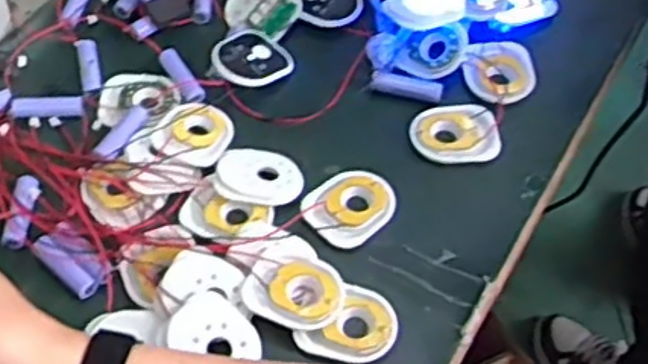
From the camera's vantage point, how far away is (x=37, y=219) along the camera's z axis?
20.80 inches

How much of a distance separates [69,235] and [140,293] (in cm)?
6.1

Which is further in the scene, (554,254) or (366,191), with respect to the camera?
(554,254)

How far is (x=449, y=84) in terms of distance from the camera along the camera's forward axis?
62.6cm

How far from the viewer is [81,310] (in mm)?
506

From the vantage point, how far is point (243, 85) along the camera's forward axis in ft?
2.006

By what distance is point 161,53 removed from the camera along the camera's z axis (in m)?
0.627

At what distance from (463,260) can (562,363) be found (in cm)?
74.9

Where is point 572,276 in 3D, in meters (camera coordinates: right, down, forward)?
(0.379, 0.145, 1.327)

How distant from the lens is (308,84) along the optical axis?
0.615 m

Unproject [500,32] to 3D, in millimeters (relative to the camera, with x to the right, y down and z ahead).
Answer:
(133, -113, 652)

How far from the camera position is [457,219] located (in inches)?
21.97

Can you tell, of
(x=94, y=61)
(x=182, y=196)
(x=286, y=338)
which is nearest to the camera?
(x=286, y=338)

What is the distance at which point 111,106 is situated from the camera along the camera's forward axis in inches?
23.58

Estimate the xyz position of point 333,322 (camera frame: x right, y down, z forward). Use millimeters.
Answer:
(5, 82, 498)

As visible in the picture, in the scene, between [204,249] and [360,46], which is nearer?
[204,249]

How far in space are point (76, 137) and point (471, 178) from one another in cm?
27.5

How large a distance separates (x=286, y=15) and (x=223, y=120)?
0.356 ft

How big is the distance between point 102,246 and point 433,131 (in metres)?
0.237

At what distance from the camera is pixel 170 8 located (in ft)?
2.106

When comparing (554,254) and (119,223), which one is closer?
(119,223)

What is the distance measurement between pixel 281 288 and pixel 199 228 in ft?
0.242

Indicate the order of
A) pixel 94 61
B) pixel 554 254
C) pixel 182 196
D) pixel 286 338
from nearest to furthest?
pixel 286 338, pixel 182 196, pixel 94 61, pixel 554 254
